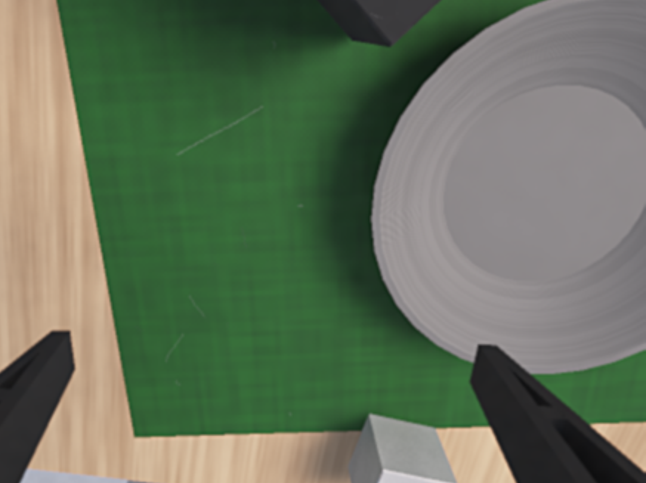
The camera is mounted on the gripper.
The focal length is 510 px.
Centering the tool tip on the plate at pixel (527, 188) calls for a sideways translation of 10.5 centimeters right.
Aligning the claw with the cube at pixel (399, 461) in the gripper's own frame takes 5.8 centimeters right and 12.1 centimeters down.
Lining the jaws up with the spot at pixel (320, 439) requires a translation of 2.5 centimeters right and 13.7 centimeters down.
The camera is separated from the cube at pixel (399, 461) by 23.1 centimeters.
